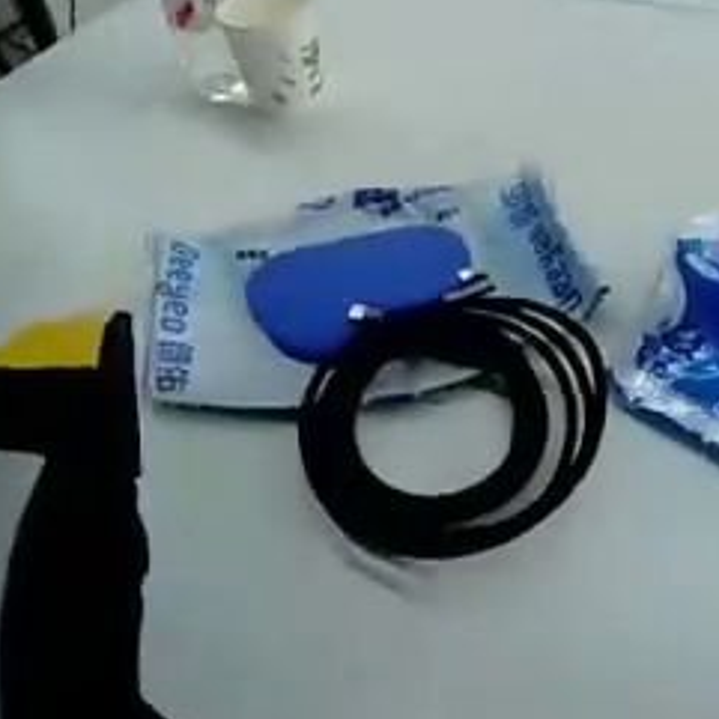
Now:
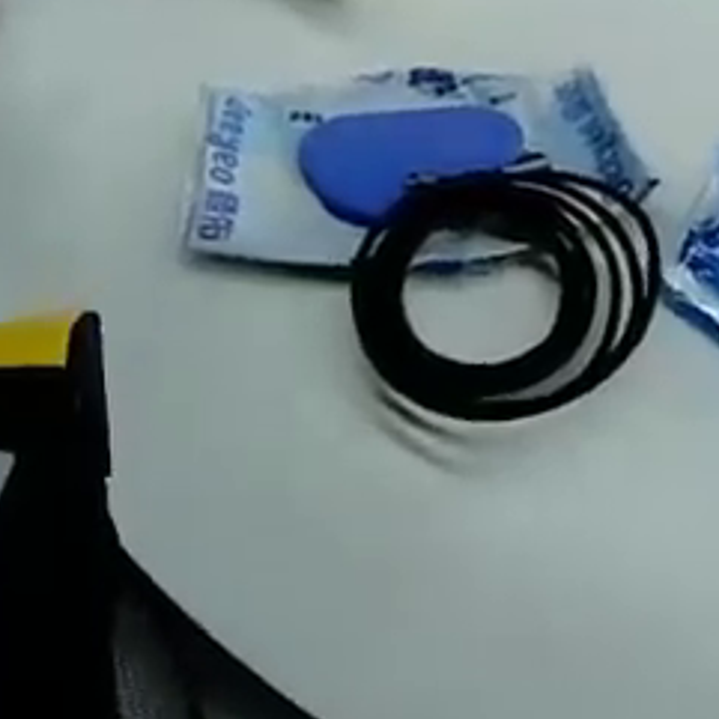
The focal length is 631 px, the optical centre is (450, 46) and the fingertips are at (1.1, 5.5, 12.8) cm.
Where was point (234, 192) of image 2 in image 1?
[186, 341]
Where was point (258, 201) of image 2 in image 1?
[210, 347]
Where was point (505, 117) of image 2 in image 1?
[450, 234]
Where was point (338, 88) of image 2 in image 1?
[282, 219]
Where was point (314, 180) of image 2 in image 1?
[263, 320]
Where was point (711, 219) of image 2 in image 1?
[667, 320]
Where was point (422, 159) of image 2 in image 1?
[367, 289]
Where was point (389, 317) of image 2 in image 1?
[341, 460]
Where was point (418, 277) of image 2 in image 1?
[370, 412]
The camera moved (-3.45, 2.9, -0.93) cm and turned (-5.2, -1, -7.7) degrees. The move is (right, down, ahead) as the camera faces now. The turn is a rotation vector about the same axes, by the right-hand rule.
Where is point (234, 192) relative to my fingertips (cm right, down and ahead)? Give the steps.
Match in image 1: (186, 341)
Lens distortion: too large to triangulate
Depth ≈ 27.4 cm
Right of the camera ≈ -10.0 cm
Down from the camera ≈ 6.8 cm
Offset = (right, down, depth) - fingertips = (-10.0, 6.8, 27.4) - (1.1, 5.5, 12.8) = (-11.1, 1.3, 14.6) cm
Would the fingertips close on that exact spot? no
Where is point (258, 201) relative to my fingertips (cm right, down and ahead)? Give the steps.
Match in image 1: (210, 347)
Lens distortion: too large to triangulate
Depth ≈ 27.6 cm
Right of the camera ≈ -8.9 cm
Down from the camera ≈ 7.2 cm
Offset = (right, down, depth) - fingertips = (-8.9, 7.2, 27.6) - (1.1, 5.5, 12.8) = (-10.0, 1.7, 14.8) cm
Would the fingertips close on that exact spot? no
